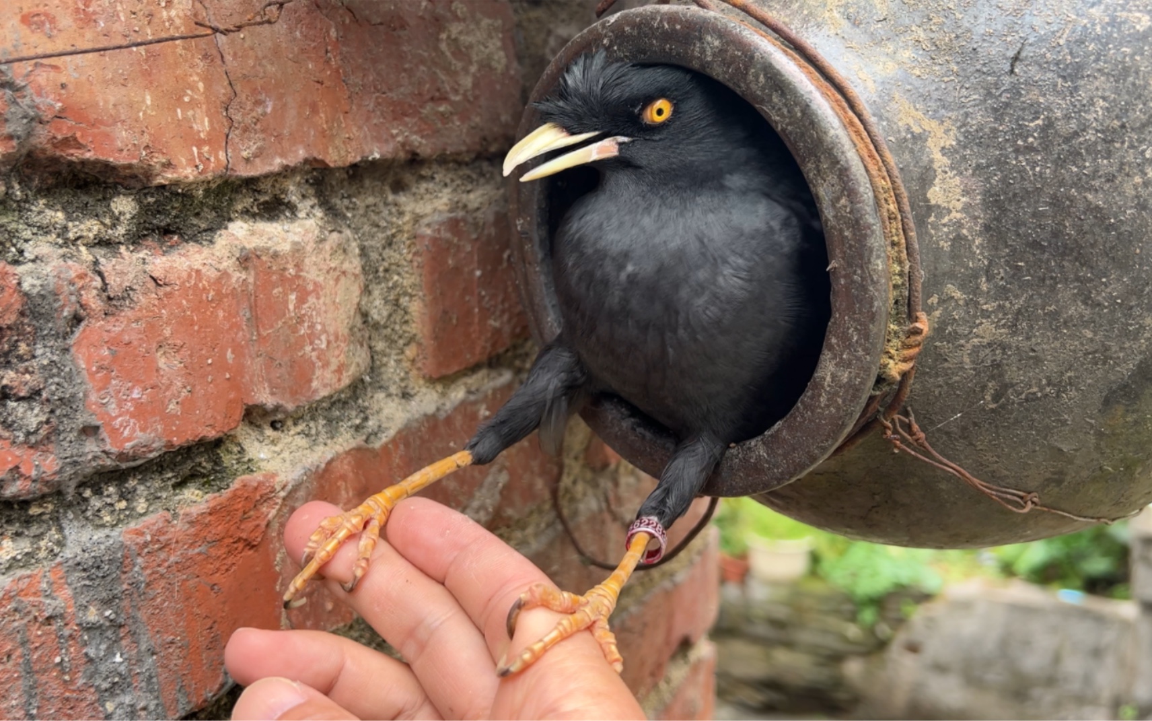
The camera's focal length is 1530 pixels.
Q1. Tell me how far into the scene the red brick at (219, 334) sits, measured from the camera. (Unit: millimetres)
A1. The distance from the camera to the red brick at (219, 334) is 627 mm.

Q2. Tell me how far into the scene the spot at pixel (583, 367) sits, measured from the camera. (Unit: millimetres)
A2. The distance from the camera to the spot at pixel (583, 367) is 699 mm.

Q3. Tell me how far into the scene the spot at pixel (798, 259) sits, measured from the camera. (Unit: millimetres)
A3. The distance from the camera to the spot at pixel (798, 259) is 662 mm.

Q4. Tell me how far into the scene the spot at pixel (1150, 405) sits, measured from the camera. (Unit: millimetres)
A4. The distance from the camera to the spot at pixel (1150, 405) is 626 mm.

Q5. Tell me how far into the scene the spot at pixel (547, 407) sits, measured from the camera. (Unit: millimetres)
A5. The distance from the camera to the spot at pixel (547, 407) is 699 mm.

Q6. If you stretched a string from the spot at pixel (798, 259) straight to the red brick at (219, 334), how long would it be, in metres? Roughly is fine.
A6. The straight-line distance between the spot at pixel (798, 259) and the red brick at (219, 334) is 0.25 m.

